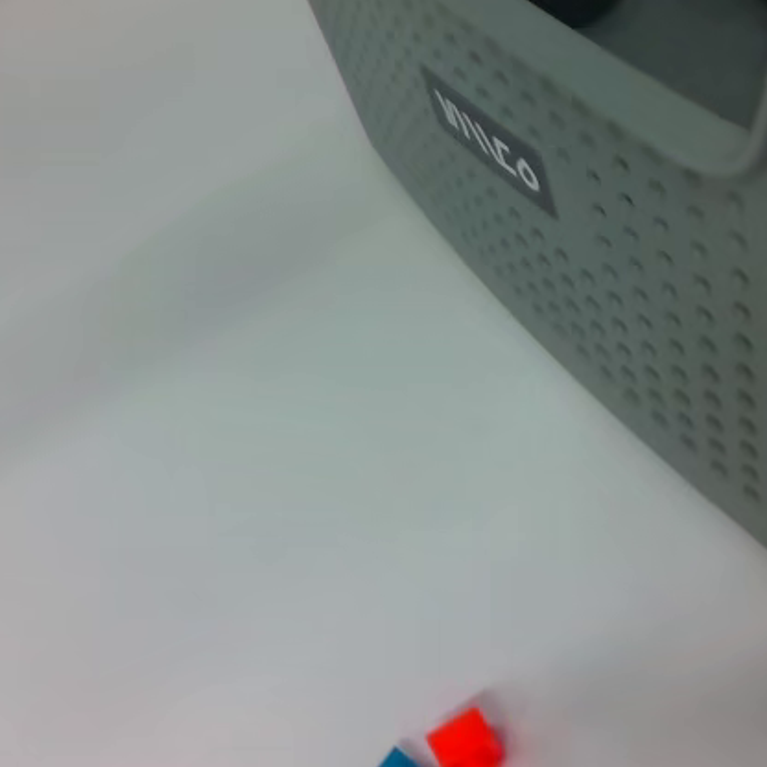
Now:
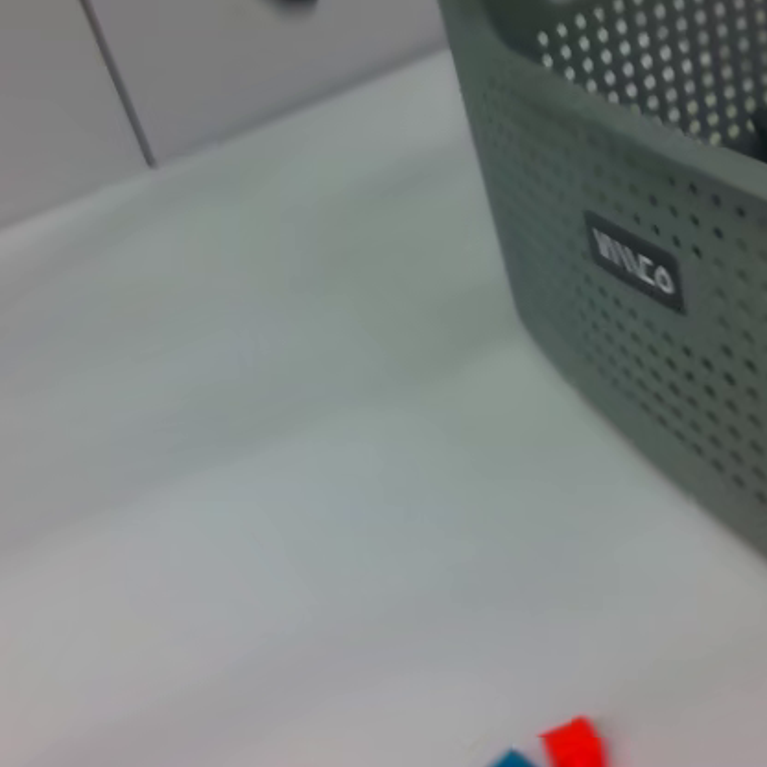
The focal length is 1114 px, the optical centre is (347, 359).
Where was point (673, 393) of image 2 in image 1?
[550, 289]
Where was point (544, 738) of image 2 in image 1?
[433, 738]
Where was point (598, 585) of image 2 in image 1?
[481, 505]
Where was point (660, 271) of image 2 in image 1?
[523, 164]
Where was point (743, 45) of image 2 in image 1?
out of view
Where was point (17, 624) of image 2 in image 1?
out of view
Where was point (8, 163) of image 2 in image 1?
out of view
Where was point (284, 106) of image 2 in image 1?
out of view
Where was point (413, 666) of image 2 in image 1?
[280, 628]
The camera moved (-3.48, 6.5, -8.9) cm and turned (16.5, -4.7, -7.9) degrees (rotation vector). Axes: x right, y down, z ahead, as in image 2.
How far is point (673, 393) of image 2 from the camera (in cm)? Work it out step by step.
In image 1: (550, 289)
Lens distortion: small
Without the rotation = (550, 289) rotated by (-16.5, 4.7, 7.9) degrees = (639, 652)
Parallax in y = 652 − 393 = 259 px
Pixels from centre = 652 − 359 = 293 px
Depth = (focal length × move down − pixels from centre × move ahead) ÷ parallax = (1114 × 6.5 − 293 × (-8.9)) ÷ 259 = (7241 − (-2607.7)) ÷ 259 = 9848.7 ÷ 259 = 38.0 cm
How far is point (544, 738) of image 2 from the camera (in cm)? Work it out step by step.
In image 1: (433, 738)
Lens distortion: small
Without the rotation = (433, 738) rotated by (-16.5, 4.7, 7.9) degrees = (461, 1169)
Parallax in y = 1169 − 738 = 431 px
Pixels from centre = 1169 − 359 = 810 px
Depth = (focal length × move down − pixels from centre × move ahead) ÷ parallax = (1114 × 6.5 − 810 × (-8.9)) ÷ 431 = (7241 − (-7209)) ÷ 431 = 14450 ÷ 431 = 33.5 cm
